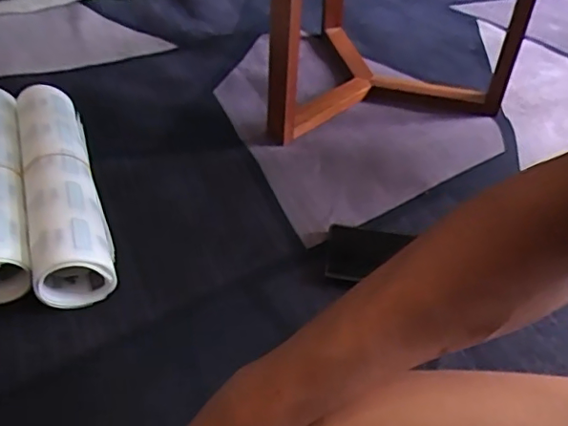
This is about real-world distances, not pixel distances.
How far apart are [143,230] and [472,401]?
1.349 ft

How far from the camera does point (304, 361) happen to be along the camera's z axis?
1.051ft

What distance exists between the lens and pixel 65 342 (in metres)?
0.526

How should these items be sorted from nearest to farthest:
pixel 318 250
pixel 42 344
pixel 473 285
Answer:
pixel 473 285, pixel 42 344, pixel 318 250

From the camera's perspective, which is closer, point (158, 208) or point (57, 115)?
point (158, 208)

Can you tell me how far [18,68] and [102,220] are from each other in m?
0.567

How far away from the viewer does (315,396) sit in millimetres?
318

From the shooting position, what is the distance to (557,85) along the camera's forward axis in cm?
89.8

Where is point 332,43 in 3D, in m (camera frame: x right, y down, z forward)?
(0.094, -0.327, 1.094)

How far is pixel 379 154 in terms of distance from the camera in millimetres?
746

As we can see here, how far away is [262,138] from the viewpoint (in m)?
0.792

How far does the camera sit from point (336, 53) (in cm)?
114.9

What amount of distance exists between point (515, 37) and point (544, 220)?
496mm

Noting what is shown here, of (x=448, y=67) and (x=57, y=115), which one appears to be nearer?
(x=57, y=115)

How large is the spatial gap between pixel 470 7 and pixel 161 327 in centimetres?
95.5

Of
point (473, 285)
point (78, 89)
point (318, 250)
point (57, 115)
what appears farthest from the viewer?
point (78, 89)

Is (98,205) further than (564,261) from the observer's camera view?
Yes

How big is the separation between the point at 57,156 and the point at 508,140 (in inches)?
22.34

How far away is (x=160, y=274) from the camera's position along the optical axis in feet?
1.931

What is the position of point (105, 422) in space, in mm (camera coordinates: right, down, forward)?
(-147, 172, 459)

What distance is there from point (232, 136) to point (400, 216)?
274mm

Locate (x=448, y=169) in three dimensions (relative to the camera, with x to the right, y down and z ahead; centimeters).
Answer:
(20.4, -5.4, 71.0)

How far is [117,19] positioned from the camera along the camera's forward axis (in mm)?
1238
